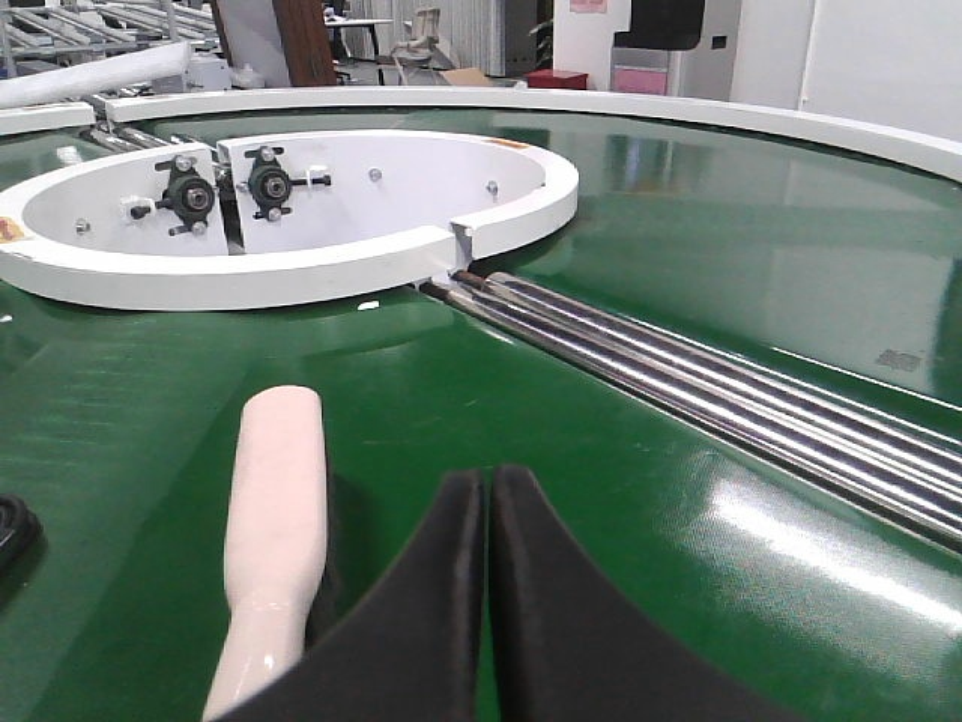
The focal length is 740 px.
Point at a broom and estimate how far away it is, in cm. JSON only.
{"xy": [278, 513], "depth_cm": 28.5}
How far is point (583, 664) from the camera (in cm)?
6.6
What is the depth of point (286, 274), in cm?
59.0
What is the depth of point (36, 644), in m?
0.30
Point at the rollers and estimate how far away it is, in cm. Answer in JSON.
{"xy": [677, 378], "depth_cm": 49.5}
